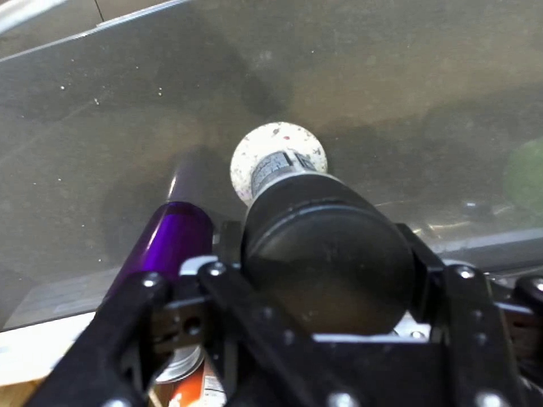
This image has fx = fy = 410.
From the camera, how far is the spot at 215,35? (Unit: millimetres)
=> 344 mm
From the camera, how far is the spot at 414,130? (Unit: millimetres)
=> 386 mm
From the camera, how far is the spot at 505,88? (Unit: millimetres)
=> 372 mm
